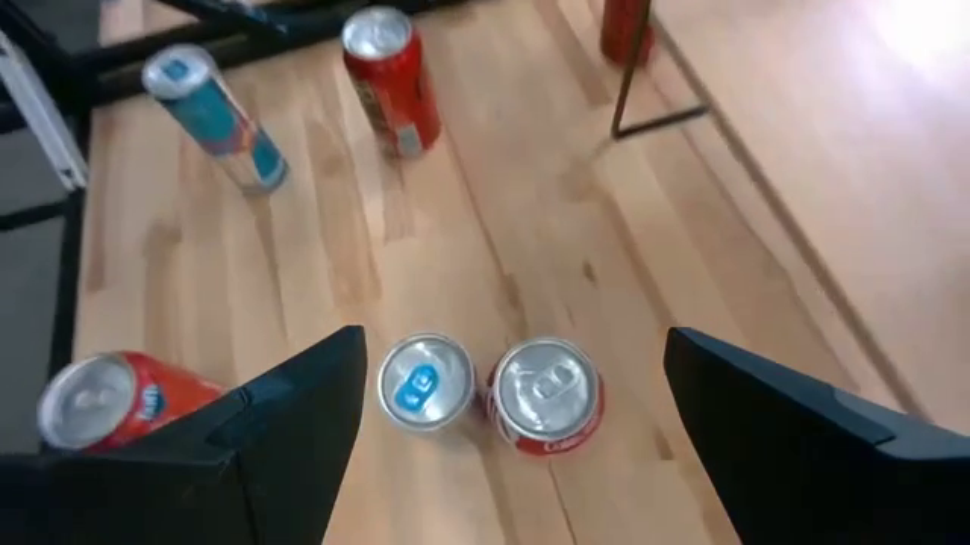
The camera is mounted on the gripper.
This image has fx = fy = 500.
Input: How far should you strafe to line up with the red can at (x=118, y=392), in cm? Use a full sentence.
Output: To line the gripper up with the red can at (x=118, y=392), it needs to move 21.9 cm to the left.
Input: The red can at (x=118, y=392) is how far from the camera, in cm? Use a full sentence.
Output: The range from the camera to the red can at (x=118, y=392) is 28.1 cm.
